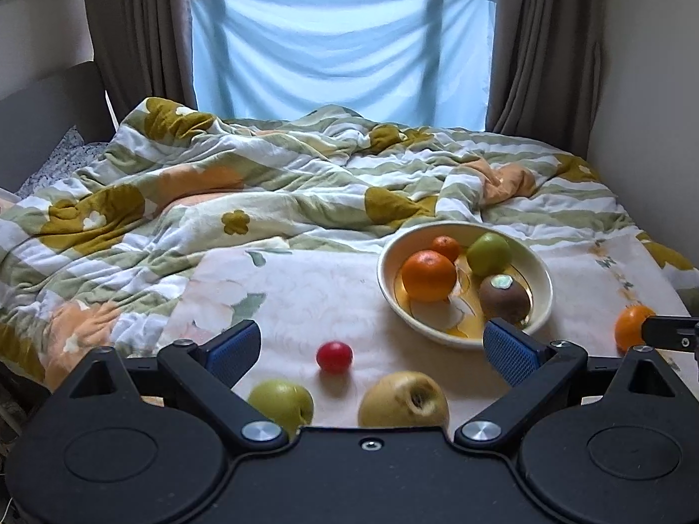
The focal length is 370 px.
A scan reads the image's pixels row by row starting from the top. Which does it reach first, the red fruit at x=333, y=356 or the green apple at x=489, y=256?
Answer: the green apple
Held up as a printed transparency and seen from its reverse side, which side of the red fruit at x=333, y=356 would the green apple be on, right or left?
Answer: left
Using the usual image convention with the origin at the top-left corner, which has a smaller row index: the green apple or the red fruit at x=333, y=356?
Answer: the green apple
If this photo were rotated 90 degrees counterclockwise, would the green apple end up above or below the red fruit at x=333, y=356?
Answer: above
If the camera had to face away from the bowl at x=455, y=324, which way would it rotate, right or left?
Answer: left
